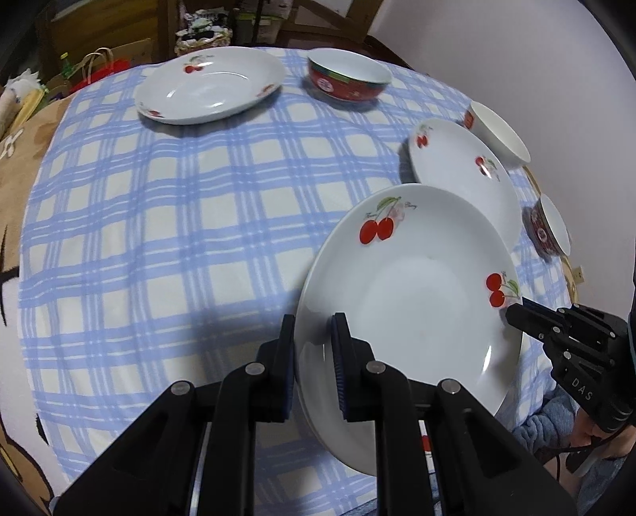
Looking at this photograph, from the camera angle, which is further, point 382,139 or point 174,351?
point 382,139

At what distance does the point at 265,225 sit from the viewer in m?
0.185

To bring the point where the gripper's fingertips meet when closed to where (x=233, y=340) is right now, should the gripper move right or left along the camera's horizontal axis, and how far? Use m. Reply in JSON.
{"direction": "left", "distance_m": 0.055}

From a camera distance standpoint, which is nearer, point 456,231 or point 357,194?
point 456,231

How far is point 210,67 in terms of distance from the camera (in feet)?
0.805

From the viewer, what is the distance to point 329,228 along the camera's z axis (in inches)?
7.84

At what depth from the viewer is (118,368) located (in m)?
0.121

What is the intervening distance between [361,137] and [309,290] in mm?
201

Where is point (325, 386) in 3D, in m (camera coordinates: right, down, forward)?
(0.005, 0.062, 0.107)

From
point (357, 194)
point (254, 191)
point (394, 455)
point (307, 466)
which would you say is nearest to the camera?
point (394, 455)

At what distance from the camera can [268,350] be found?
0.091 m

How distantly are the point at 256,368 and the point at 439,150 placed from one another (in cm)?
32.2

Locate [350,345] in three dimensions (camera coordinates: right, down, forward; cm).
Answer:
(1.4, 3.4, 9.2)

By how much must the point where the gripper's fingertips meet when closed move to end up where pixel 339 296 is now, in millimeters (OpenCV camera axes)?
(13, -15, 0)

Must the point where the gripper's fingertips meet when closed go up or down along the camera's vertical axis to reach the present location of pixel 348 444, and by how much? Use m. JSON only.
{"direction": "down", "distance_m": 0.056}

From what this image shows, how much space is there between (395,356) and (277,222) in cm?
13.0

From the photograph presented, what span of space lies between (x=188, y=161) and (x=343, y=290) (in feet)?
0.583

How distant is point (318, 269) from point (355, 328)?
0.045 metres

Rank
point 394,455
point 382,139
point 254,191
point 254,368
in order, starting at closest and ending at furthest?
1. point 394,455
2. point 254,368
3. point 254,191
4. point 382,139

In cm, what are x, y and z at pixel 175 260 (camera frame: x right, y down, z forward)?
(-10.2, 0.2, 15.8)

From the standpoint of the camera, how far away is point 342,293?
13.2 cm

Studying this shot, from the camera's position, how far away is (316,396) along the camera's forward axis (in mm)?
100

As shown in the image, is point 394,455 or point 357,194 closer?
point 394,455

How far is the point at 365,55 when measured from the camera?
1.426 m

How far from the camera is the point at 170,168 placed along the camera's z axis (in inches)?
7.18

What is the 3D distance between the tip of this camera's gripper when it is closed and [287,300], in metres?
0.046

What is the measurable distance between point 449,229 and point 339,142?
144 millimetres
